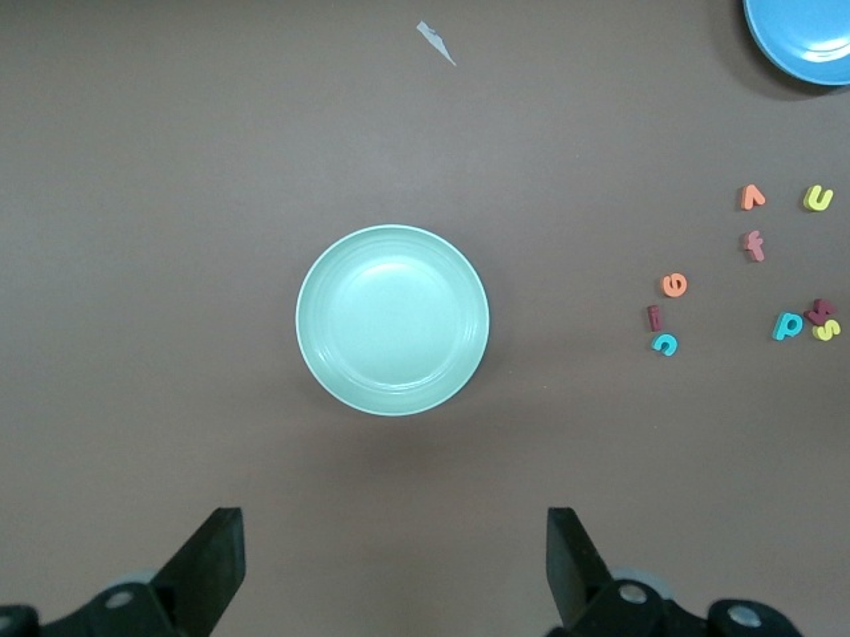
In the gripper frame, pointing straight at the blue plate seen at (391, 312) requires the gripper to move up.
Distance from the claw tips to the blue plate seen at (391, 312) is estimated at 0.392 meters.
